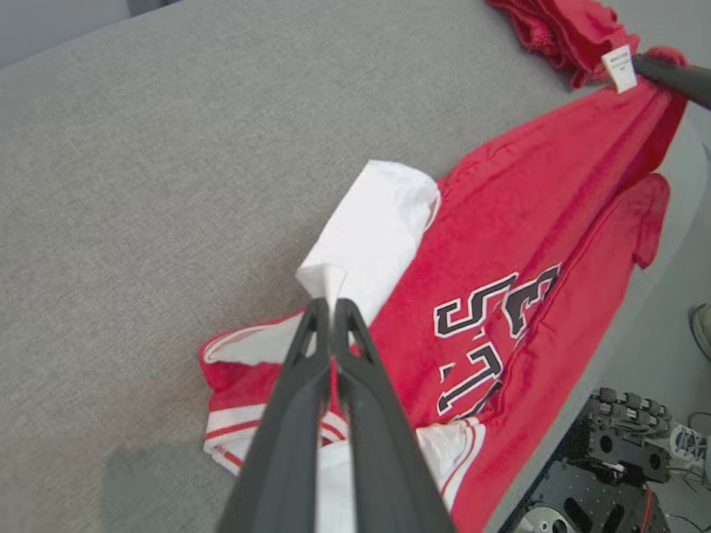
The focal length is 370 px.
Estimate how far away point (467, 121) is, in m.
0.338
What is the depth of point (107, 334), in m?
0.210
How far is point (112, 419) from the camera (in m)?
0.197
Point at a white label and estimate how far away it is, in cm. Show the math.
Pixel: (618, 65)
Endpoints: (613, 49), (631, 88)
Size in pixels = sqrt((631 - 613)^2 + (88 - 49)^2) = 43 px
Physical size: about 3.2 cm
Depth = focal length * physical size / size in pixels = 370 * 3.2 / 43 = 27.5 cm
